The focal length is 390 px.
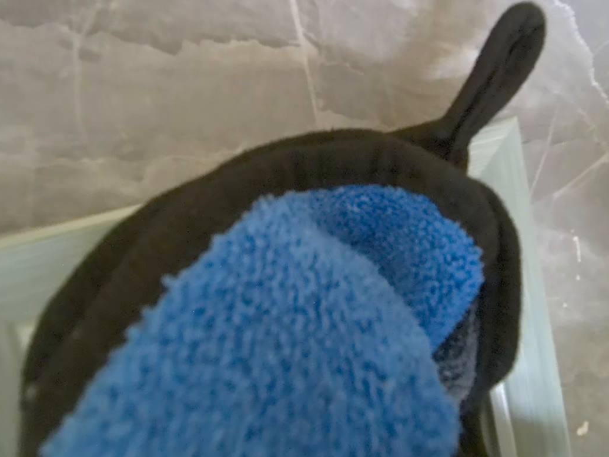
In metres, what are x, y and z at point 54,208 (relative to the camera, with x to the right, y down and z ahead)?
(-0.060, -0.005, 0.097)

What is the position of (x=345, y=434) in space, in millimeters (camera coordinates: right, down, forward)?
(5, 23, 50)

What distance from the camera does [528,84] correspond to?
125mm

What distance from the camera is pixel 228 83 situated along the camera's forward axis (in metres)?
0.10

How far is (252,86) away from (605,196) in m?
0.13

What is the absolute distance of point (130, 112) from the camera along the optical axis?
0.10 meters

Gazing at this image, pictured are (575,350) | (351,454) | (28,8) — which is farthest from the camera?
(575,350)

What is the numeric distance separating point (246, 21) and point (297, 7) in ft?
0.05

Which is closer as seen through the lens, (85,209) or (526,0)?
(85,209)

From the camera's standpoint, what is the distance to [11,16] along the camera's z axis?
0.296 feet

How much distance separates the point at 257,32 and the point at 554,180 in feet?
0.36

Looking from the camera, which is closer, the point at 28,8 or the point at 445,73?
the point at 28,8

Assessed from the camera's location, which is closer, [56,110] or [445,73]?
[56,110]

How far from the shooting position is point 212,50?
10.1cm

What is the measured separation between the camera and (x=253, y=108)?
0.345 feet

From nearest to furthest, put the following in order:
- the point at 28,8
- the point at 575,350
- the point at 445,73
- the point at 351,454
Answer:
the point at 351,454, the point at 28,8, the point at 445,73, the point at 575,350

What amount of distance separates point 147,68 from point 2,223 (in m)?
0.05

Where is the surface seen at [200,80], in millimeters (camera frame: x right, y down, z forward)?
(-27, -37, 101)

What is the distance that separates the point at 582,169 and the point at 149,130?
0.465 ft

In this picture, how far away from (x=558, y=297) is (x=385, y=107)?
9.0cm

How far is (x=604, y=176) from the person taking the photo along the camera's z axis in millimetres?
138

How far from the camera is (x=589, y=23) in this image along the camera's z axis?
5.10 inches

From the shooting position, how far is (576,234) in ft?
0.45
